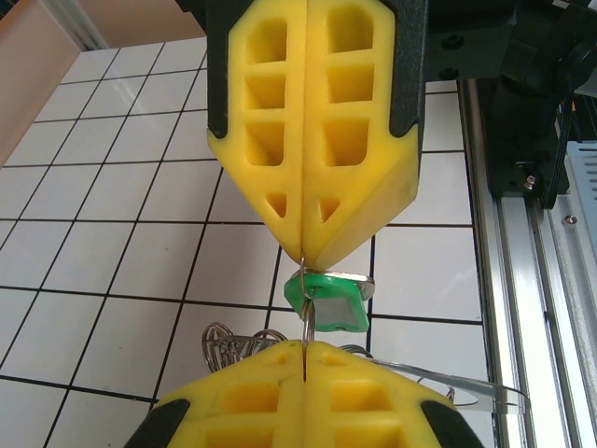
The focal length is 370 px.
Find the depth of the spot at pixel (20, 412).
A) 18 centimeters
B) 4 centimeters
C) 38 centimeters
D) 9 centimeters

C) 38 centimeters

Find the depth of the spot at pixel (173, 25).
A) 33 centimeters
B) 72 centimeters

B) 72 centimeters

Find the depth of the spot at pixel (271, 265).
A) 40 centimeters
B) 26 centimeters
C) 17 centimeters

A) 40 centimeters

